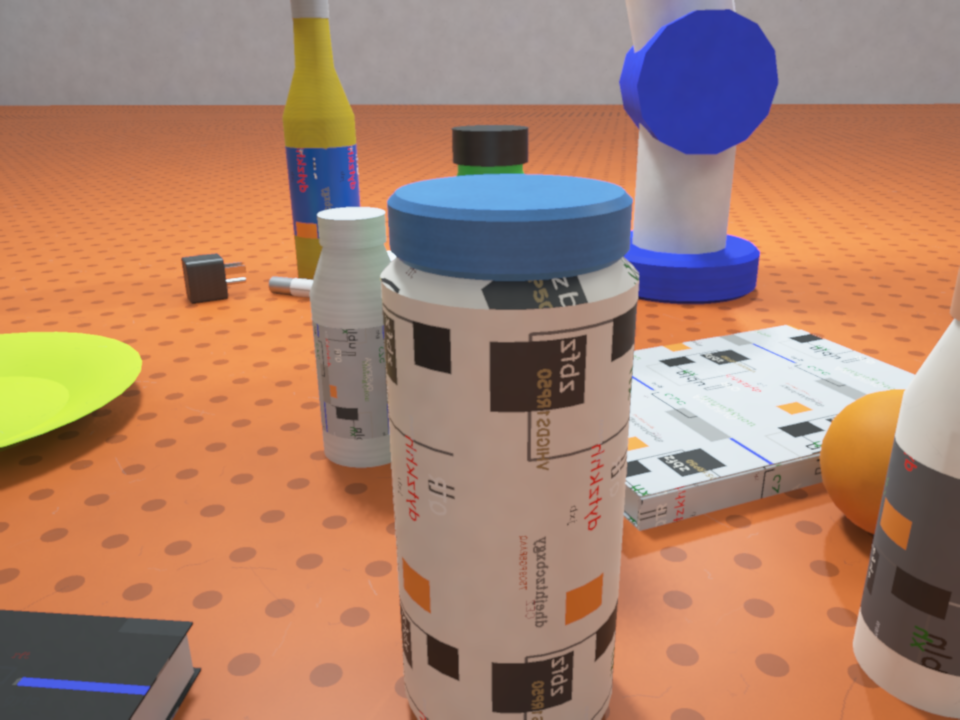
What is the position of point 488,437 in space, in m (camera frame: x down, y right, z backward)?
(0.017, 0.002, -0.173)

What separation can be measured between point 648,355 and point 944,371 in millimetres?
255

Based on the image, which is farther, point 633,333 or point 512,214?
point 633,333

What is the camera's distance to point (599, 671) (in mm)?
210

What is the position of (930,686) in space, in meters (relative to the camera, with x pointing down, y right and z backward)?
(0.095, 0.131, -0.225)

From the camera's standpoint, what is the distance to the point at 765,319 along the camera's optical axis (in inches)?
22.49

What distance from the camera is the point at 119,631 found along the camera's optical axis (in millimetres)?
235

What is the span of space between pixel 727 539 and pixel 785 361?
0.571ft

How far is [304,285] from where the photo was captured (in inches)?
24.78

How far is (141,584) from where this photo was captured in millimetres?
287

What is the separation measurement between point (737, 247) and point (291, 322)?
36.3 centimetres

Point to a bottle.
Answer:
(317,134)

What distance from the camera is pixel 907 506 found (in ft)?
0.715

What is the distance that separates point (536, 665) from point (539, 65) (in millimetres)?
3471

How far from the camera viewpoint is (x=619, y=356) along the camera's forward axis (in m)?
0.178

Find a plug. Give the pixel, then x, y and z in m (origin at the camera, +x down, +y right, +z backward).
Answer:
(209, 277), at (-0.066, -0.217, -0.619)

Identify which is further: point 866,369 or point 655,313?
point 655,313

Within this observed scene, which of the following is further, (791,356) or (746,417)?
(791,356)

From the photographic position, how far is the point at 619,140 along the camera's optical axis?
1.855 metres
